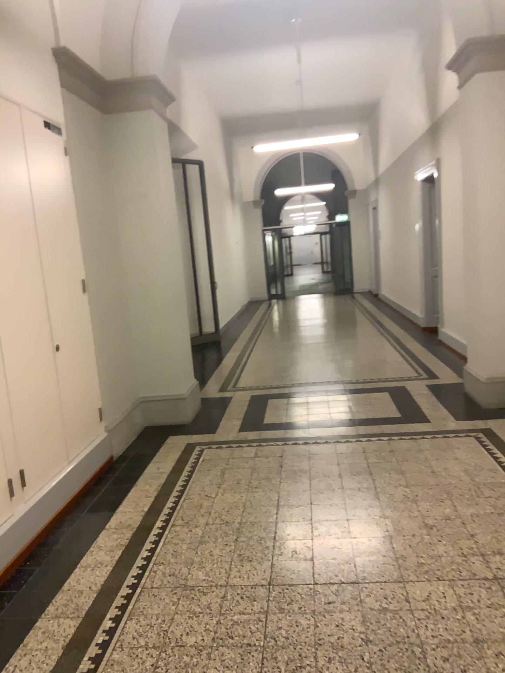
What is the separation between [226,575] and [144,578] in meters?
0.39

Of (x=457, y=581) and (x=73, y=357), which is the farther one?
(x=73, y=357)

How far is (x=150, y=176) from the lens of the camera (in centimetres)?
495

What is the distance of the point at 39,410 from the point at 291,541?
162cm

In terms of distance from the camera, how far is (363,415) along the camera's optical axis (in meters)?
4.88

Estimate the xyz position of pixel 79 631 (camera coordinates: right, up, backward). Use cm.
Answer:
(-72, -126, -235)

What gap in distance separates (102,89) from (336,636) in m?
4.30

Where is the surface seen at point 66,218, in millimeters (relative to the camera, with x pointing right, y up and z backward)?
(-1254, 749, -3803)

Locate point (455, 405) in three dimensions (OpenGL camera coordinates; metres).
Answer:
(1.77, -0.66, -4.90)

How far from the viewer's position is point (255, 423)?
4.93 meters

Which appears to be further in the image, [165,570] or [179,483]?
[179,483]

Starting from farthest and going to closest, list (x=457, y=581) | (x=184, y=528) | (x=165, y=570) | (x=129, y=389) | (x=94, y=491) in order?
(x=129, y=389)
(x=94, y=491)
(x=184, y=528)
(x=165, y=570)
(x=457, y=581)

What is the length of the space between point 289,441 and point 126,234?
2233mm

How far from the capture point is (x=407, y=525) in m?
3.00

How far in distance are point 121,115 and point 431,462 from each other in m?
3.66

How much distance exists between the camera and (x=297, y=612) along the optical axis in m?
2.36

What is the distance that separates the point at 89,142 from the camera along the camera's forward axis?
4387mm

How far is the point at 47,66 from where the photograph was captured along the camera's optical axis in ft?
11.9

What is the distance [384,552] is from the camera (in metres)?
2.76

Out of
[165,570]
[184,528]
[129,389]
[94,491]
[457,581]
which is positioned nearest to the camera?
[457,581]

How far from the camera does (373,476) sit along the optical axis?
3.68 metres

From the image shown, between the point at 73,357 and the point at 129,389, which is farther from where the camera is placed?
the point at 129,389

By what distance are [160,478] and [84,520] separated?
26.3 inches
